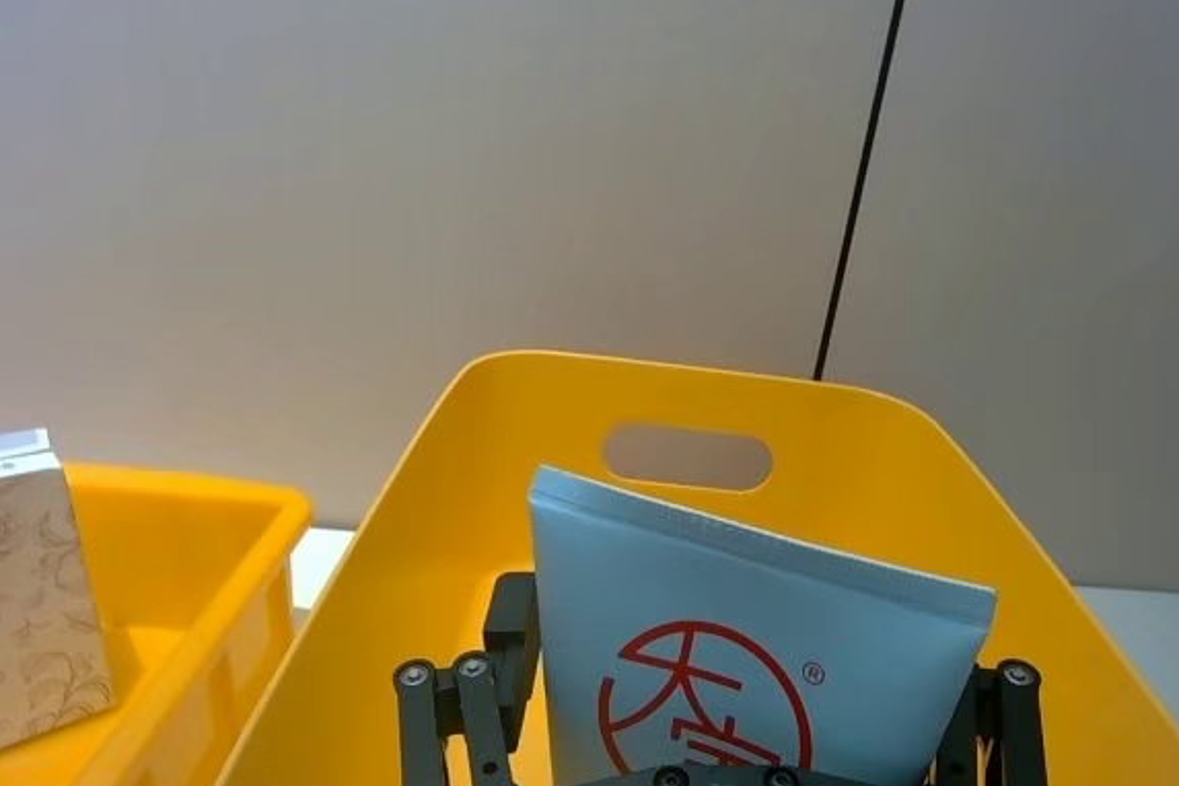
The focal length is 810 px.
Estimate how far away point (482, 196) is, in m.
0.35
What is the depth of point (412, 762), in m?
0.13
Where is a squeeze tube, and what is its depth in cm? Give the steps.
Location: (764, 614)
Endpoints: (541, 622), (942, 732)
Apparent size = √((942 - 541)² + (732 - 622)²) = 416 px
Real size ≈ 7.2 cm
Depth = focal length · real size / apparent size = 810 · 7.2 / 416 = 14.0 cm
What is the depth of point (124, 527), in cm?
31.4
